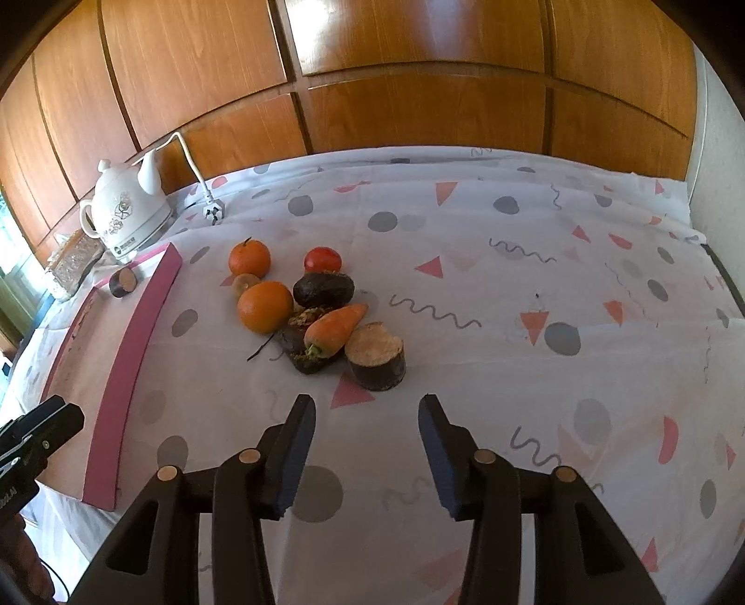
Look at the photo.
### to bring the carrot to the tomato at pixel [323, 259], closer to camera or farther from camera?
farther

### In terms of width, is the carrot larger than 40 mm? Return a boolean.
false

